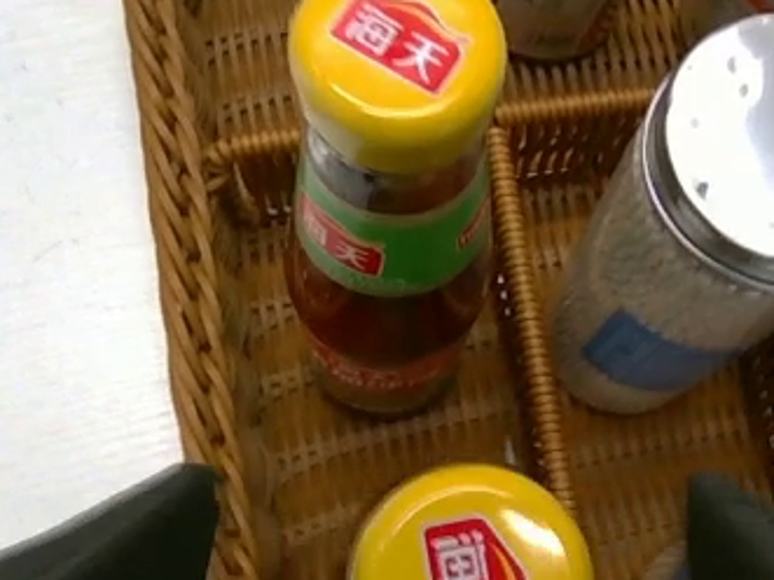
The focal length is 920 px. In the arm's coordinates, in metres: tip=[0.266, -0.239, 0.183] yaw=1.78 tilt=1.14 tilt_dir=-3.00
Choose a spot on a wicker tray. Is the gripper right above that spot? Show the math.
Wicker tray: at (169, 171)
Going straight down, the gripper lands at: (430, 510)
Error right in the image ≈ -0.073 m
Error up in the image ≈ 0.108 m
Image right, in the arm's axes = (cos(yaw), sin(yaw)) = (cos(1.78), sin(1.78)) = (-0.208, 0.978)
Image up, in the arm's axes = (-sin(yaw), cos(yaw)) = (-0.978, -0.208)
Move = error right × image right + error up × image up = -0.073 × (-0.208, 0.978) + 0.108 × (-0.978, -0.208) = (-0.090, -0.094) m
Target = tip + move = (0.266, -0.239) + (-0.090, -0.094) = (0.176, -0.333) m
Length of the move = √((-0.090)² + (-0.094)²) = 0.130 m
Lined up (within 0.02 m)? 0.130 ≥ 0.02, so no
